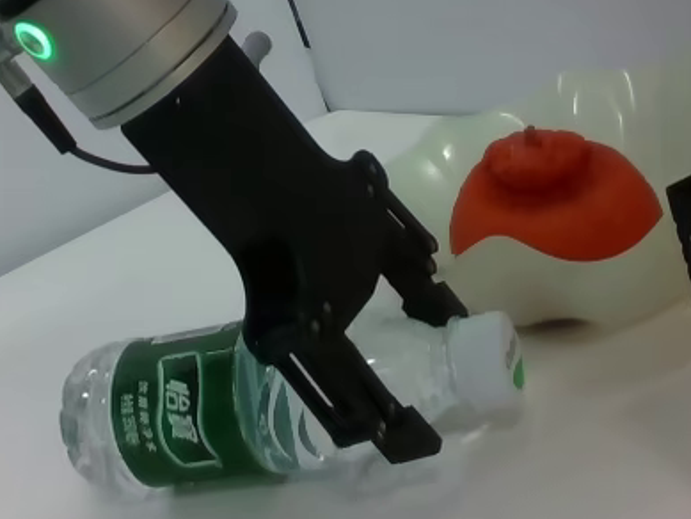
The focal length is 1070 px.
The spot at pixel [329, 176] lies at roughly 33 centimetres from the camera.
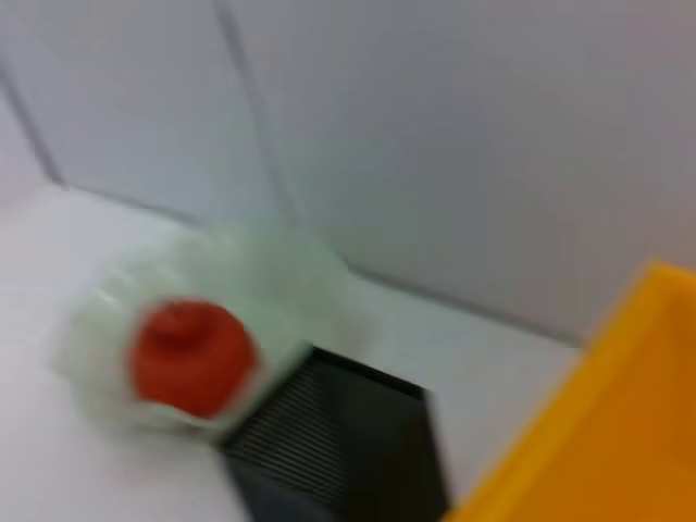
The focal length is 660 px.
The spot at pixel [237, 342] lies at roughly 45 centimetres from the camera.
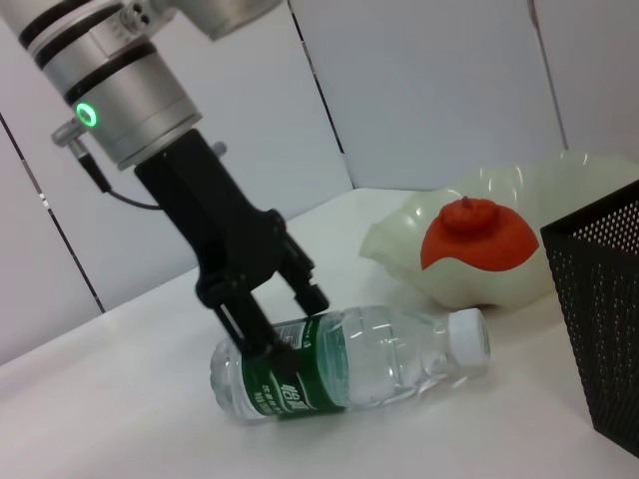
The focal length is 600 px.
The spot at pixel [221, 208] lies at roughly 32 centimetres from the camera.
